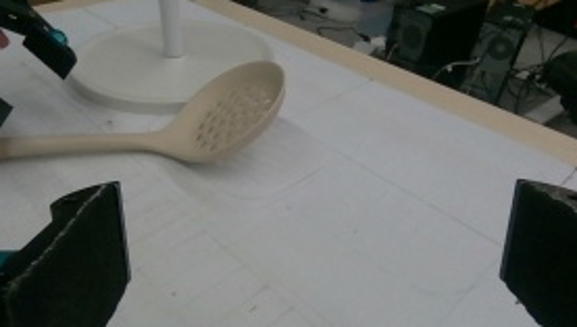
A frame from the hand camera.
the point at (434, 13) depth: 1.6 metres
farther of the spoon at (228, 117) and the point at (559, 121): the point at (559, 121)
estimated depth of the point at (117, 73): 0.4 metres
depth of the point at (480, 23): 1.8 metres
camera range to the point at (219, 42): 0.5 metres
